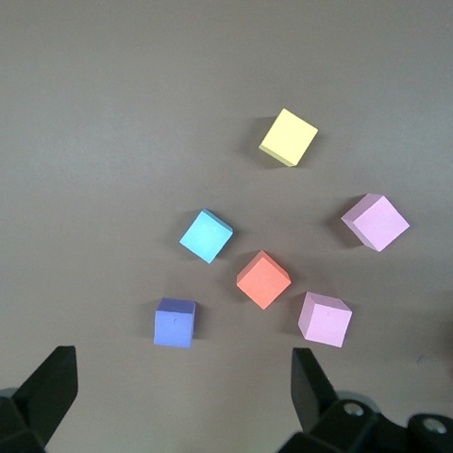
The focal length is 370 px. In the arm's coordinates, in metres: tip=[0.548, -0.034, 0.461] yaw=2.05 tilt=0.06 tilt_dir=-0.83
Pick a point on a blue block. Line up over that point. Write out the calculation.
Blue block: at (209, 233)
Going straight down, the gripper lands at: (215, 243)
Gap right in the image ~ -0.011 m
Gap up in the image ~ 0.016 m
Image right, in the arm's axes = (cos(yaw), sin(yaw)) = (cos(2.05), sin(2.05)) = (-0.461, 0.887)
Image up, in the arm's axes = (-sin(yaw), cos(yaw)) = (-0.887, -0.461)
Move = gap right * image right + gap up * image up = -0.011 * (-0.461, 0.887) + 0.016 * (-0.887, -0.461) = (-0.009, -0.017) m
Target = tip + move = (0.548, -0.034) + (-0.009, -0.017) = (0.539, -0.051) m
Distance to move = sqrt((-0.009)**2 + (-0.017)**2) = 0.019 m
Lined up to begin with (within 0.02 m)? 0.019 < 0.02, so yes
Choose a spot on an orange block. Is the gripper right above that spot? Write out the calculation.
Orange block: at (263, 280)
Going straight down, the gripper lands at: (215, 243)
Gap right in the image ~ 0.072 m
Gap up in the image ~ -0.060 m
Image right, in the arm's axes = (cos(yaw), sin(yaw)) = (cos(2.05), sin(2.05)) = (-0.461, 0.887)
Image up, in the arm's axes = (-sin(yaw), cos(yaw)) = (-0.887, -0.461)
Move = gap right * image right + gap up * image up = 0.072 * (-0.461, 0.887) + (-0.060) * (-0.887, -0.461) = (0.020, 0.092) m
Target = tip + move = (0.548, -0.034) + (0.020, 0.092) = (0.568, 0.058) m
Distance to move = sqrt(0.020**2 + 0.092**2) = 0.094 m
Lined up (within 0.02 m)? 0.094 >= 0.02, so no
